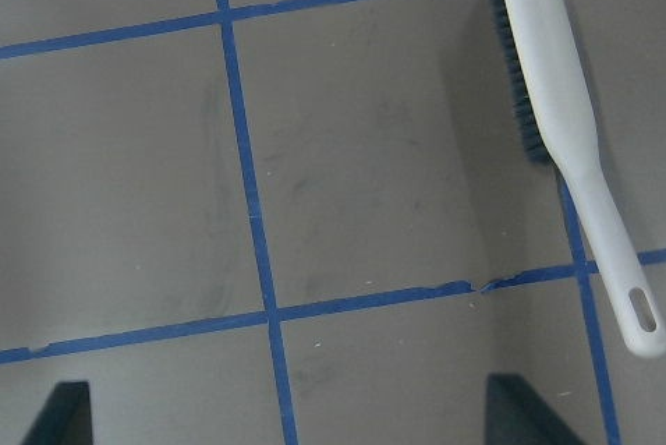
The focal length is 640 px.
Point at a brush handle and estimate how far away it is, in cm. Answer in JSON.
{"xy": [634, 307], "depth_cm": 41.6}
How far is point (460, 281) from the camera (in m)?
0.49
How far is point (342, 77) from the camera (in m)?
0.51
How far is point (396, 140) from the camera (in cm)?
50.5
